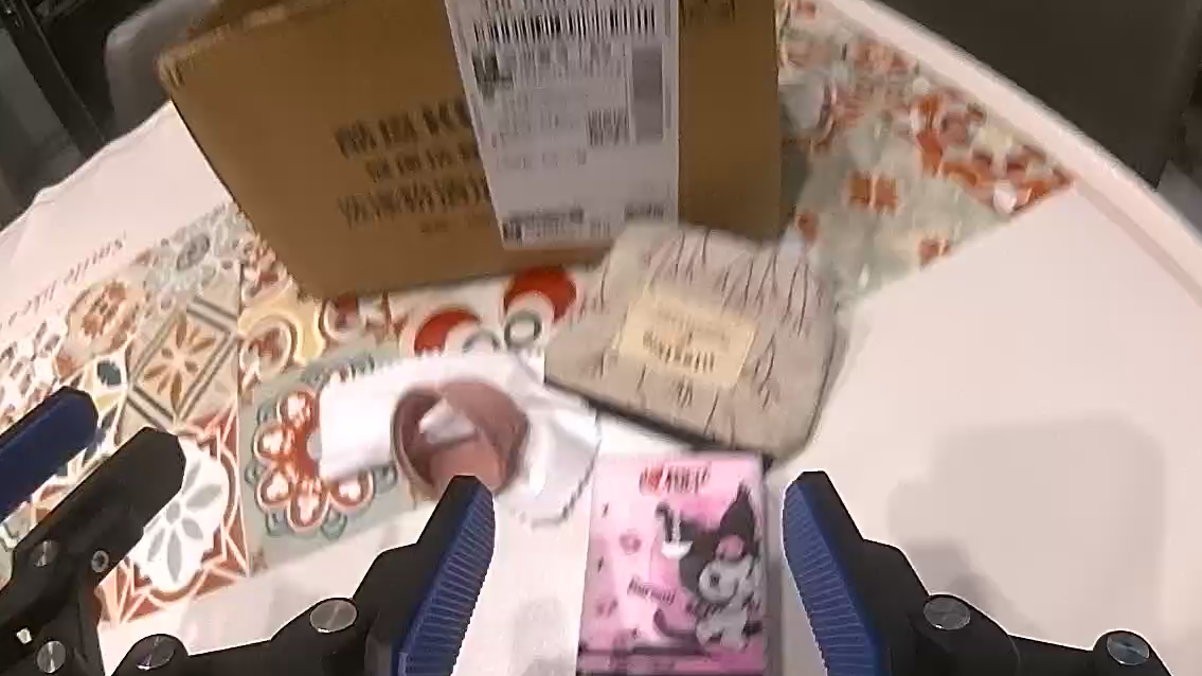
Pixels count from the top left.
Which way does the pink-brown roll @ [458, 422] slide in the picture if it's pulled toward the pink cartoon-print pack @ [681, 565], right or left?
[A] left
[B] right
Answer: [B]
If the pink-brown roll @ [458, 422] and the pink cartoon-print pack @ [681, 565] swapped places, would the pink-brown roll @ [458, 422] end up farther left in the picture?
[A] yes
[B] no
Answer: [B]
